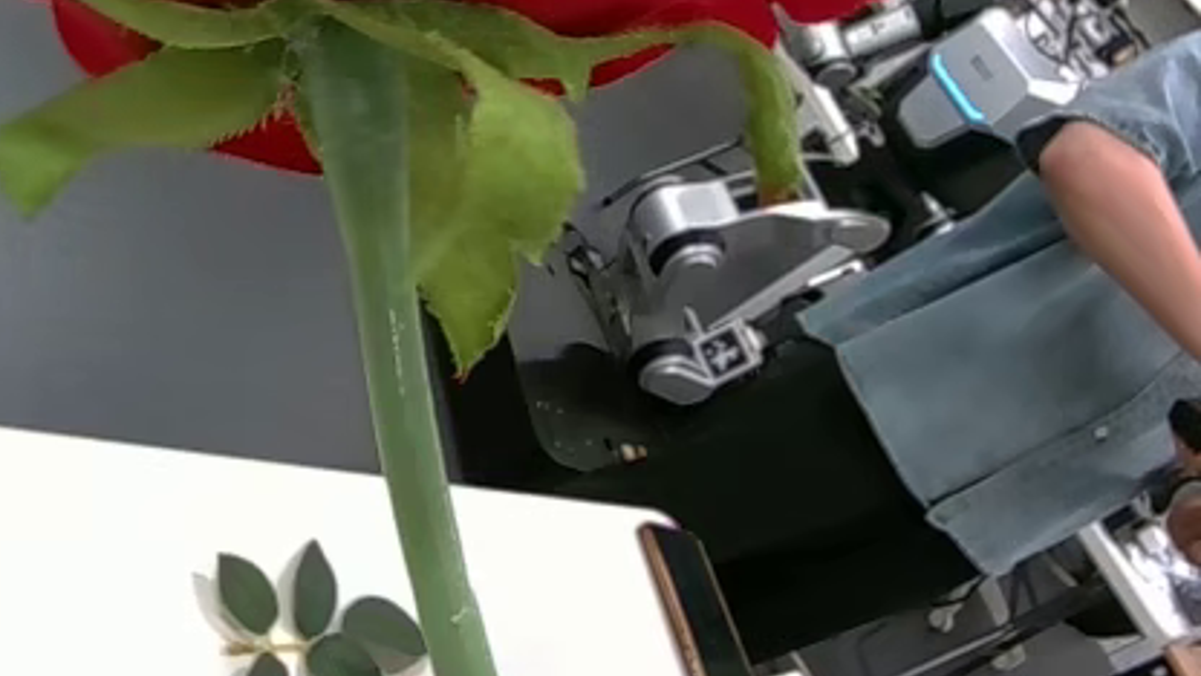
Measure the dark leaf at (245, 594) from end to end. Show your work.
Actual size ≈ 4.2 cm
Opposite edges: (227, 556), (264, 631)
Size in the image = √((264 − 227)² + (631 − 556)²) = 84 px
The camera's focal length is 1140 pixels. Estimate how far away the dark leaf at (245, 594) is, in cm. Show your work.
Depth = focal length × actual size ÷ size in the image = 1140 × 4.2 ÷ 84 = 57.0 cm
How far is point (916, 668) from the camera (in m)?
2.774
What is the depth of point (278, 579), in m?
0.597
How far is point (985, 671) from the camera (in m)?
3.136
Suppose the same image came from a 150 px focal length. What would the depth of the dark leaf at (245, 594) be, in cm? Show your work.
Depth = focal length × actual size ÷ size in the image = 150 × 4.2 ÷ 84 = 7.5 cm
